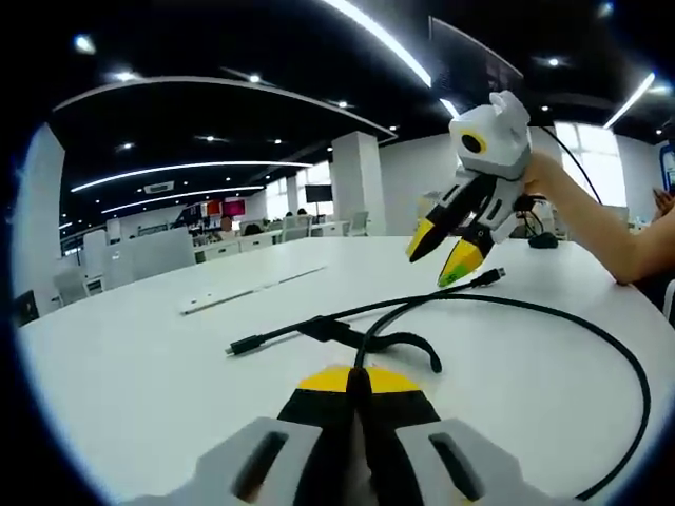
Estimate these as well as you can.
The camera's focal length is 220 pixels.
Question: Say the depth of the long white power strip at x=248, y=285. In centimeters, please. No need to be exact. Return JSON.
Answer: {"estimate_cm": 37}

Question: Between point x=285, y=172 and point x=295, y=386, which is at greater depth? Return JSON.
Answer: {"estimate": "point x=285, y=172"}

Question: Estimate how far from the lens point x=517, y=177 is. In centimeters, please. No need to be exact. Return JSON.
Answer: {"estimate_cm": 16}

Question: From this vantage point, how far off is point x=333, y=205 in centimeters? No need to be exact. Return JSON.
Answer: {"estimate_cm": 455}

